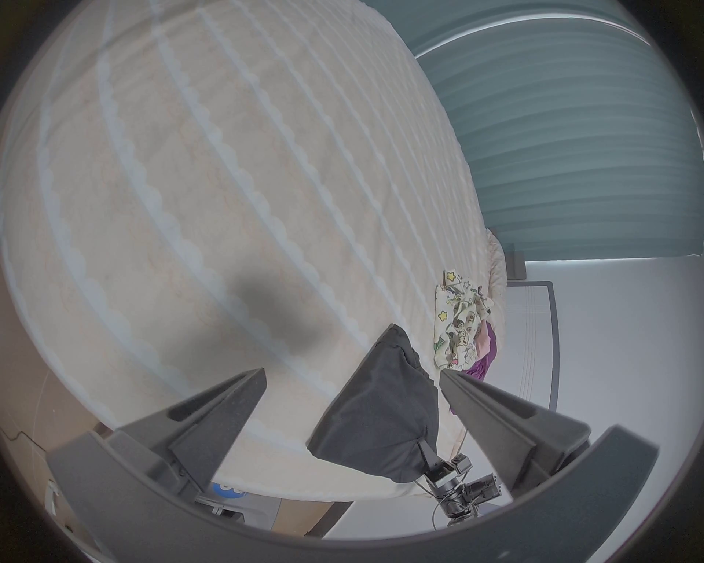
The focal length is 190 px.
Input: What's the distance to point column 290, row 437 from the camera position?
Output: 16.3 centimetres
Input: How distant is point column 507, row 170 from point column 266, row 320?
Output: 163.7 centimetres
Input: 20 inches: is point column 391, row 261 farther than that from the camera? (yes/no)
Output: No
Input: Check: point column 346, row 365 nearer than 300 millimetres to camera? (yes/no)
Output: Yes
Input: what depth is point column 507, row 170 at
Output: 97.7 centimetres
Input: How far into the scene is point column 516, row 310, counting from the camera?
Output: 102.9 centimetres
